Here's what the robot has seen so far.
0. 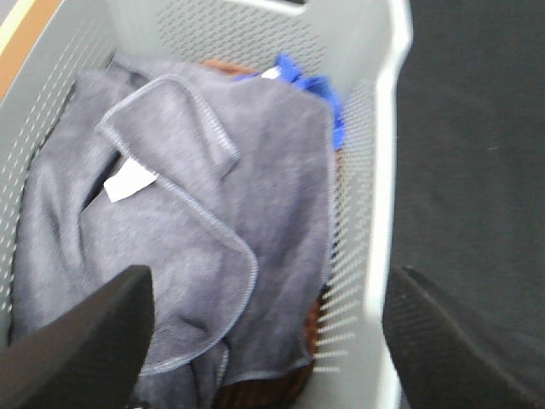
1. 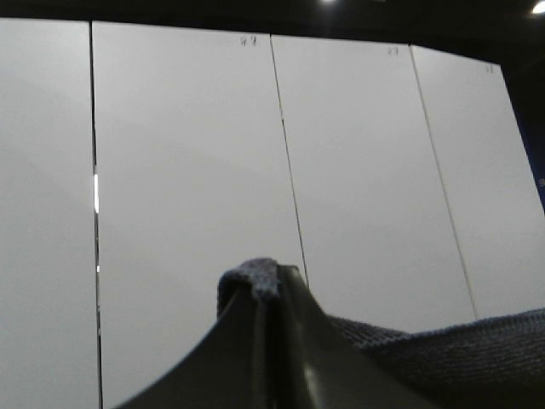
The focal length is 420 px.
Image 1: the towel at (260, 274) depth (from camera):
10.8 cm
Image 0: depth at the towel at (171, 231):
33.9 cm
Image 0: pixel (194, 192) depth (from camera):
32.0 cm
